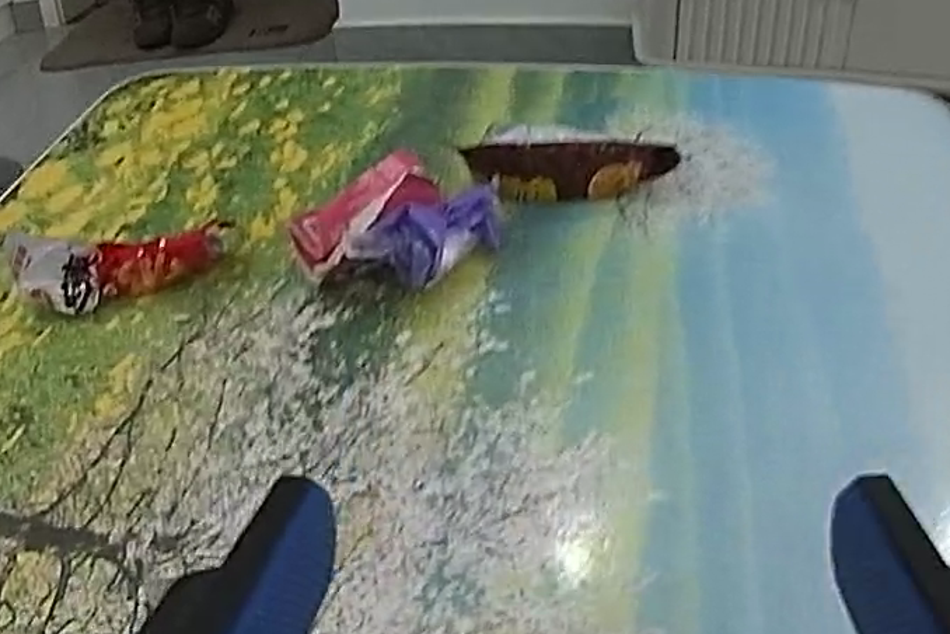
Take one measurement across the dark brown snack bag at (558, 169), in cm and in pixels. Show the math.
Actual size ≈ 10.3 cm
Edge pixels: (471, 172), (676, 167)
Apparent size = √((676 - 471)² + (172 - 167)²) = 205 px
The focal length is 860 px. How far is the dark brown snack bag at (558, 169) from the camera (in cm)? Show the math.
Distance from the camera = focal length × actual size / apparent size = 860 × 10.3 / 205 = 43.2 cm
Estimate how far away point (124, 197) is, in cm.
43.6
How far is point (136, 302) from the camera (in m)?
0.36
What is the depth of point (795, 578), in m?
0.26
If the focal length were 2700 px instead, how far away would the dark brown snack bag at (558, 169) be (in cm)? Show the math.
Distance from the camera = focal length × actual size / apparent size = 2700 × 10.3 / 205 = 135.7 cm
